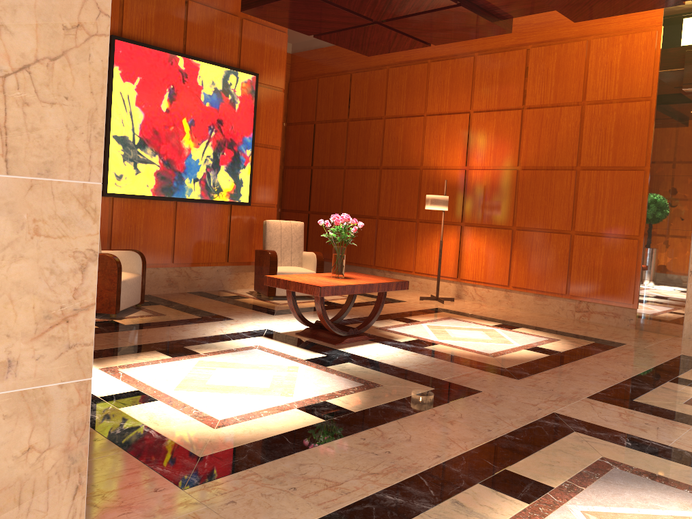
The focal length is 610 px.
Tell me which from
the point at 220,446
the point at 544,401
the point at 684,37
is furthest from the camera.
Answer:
the point at 684,37

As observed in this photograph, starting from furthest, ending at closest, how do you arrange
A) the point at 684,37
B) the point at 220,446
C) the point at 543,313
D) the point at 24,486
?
the point at 543,313, the point at 684,37, the point at 220,446, the point at 24,486

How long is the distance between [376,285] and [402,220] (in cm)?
415

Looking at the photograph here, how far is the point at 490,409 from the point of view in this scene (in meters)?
3.76

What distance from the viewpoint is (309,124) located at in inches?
424

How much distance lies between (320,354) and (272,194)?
3.96m

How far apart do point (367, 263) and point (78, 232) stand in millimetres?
8162

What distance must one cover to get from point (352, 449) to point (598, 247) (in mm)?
5374

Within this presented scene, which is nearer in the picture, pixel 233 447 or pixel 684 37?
pixel 233 447

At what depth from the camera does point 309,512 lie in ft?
7.72

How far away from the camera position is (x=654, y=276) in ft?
22.7

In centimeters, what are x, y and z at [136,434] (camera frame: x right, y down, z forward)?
(-102, 85, 299)

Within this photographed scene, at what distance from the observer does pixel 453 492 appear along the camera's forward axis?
2.61 m

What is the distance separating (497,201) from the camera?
8.23 metres

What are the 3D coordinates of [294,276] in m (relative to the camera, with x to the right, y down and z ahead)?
(-0.46, 0.15, 5.41)

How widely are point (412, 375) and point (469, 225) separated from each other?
4.52 m

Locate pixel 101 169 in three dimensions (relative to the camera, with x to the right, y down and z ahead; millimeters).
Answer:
(-737, -273, 1816)

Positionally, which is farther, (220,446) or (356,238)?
(356,238)

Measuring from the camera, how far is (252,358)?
458 cm

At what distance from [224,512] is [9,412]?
3.05 feet

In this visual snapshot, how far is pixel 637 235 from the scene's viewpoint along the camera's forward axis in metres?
7.02

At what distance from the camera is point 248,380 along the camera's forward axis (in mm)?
4025

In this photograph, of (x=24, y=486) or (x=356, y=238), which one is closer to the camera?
(x=24, y=486)
